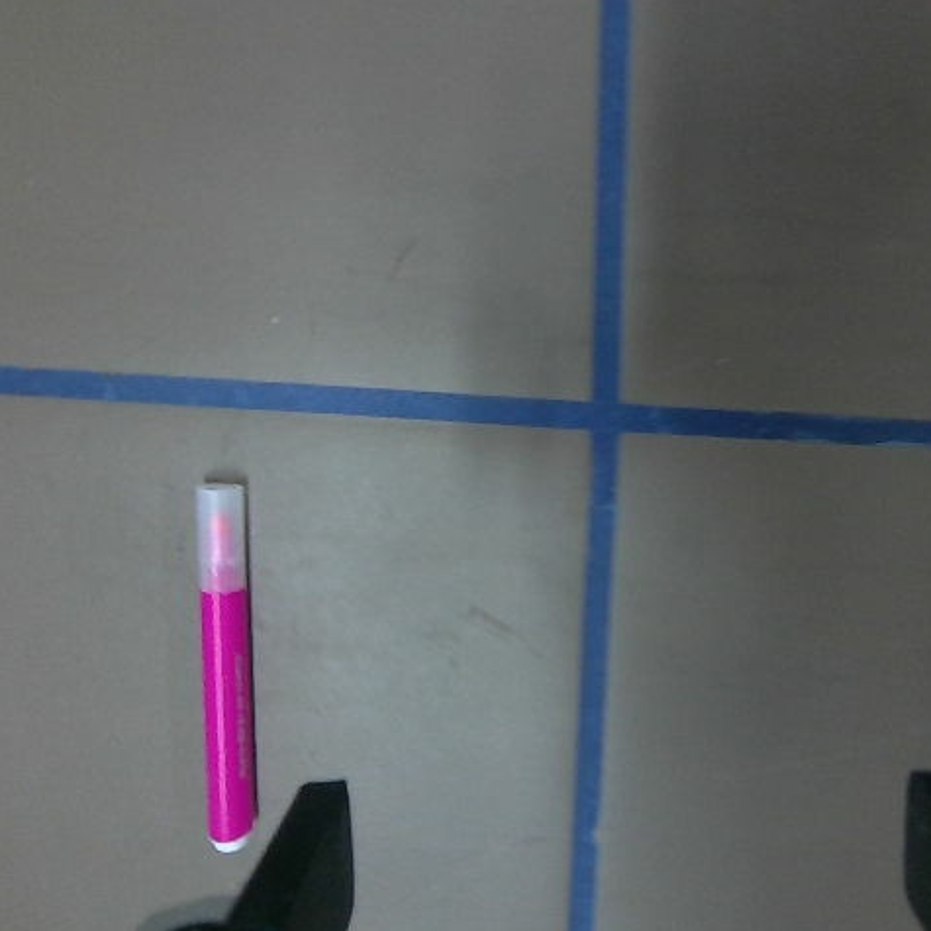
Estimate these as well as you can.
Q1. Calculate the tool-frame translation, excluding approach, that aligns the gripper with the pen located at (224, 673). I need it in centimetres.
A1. left by 12.1 centimeters / down by 2.5 centimeters

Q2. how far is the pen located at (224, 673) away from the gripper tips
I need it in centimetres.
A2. 18.6 centimeters

